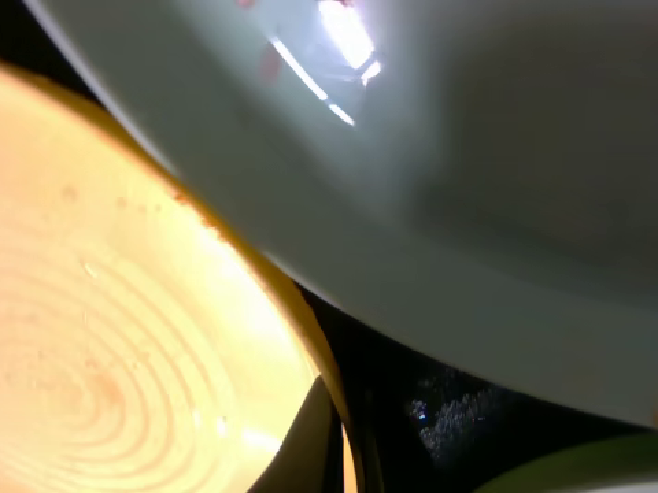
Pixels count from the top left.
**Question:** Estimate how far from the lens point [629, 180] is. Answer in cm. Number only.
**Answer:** 7.0

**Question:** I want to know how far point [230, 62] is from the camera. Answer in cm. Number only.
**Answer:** 7.0

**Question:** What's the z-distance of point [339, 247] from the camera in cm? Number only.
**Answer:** 7.8

